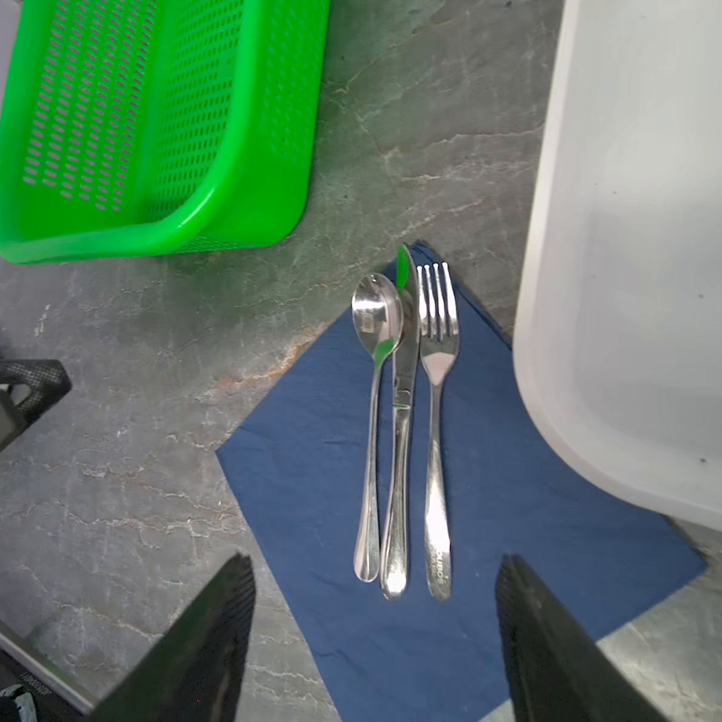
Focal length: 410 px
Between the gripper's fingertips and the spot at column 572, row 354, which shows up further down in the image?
The gripper's fingertips are further down in the image.
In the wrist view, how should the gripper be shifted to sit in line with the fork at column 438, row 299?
4.0 cm to the right and 0.5 cm up to line up with the fork at column 438, row 299.
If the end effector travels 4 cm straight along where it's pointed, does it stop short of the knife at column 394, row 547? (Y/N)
Y
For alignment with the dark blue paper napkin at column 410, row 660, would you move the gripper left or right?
Should be right.
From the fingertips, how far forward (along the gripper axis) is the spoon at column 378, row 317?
16.9 cm.
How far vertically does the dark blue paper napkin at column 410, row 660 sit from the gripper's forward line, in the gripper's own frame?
Offset is 14.9 cm down.
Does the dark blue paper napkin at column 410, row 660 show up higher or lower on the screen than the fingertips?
In the image, the dark blue paper napkin at column 410, row 660 appears lower than the fingertips.
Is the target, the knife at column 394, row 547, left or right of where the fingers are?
I'd say right.
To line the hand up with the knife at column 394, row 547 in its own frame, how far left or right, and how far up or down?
In the gripper frame, pointing the fingers straight at the knife at column 394, row 547 calls for a shift of 1.3 cm to the right and 10.7 cm down.
